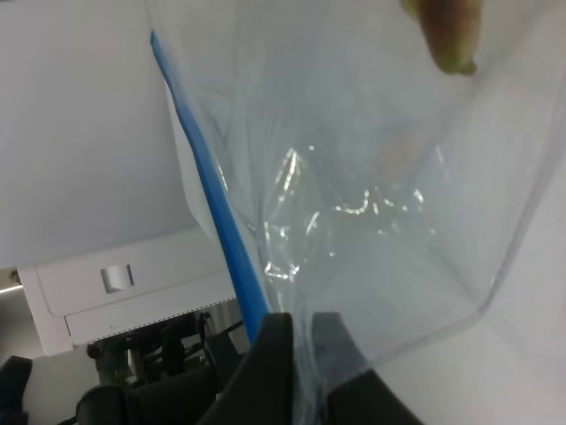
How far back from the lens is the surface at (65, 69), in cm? 68.8 centimeters
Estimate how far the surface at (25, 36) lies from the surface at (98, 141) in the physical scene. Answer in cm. 17.8 centimeters
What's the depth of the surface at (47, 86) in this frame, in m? 0.697 meters
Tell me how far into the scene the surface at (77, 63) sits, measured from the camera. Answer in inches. 27.0 inches
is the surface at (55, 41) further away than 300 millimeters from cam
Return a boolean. True
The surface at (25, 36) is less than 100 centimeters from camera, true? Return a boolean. True
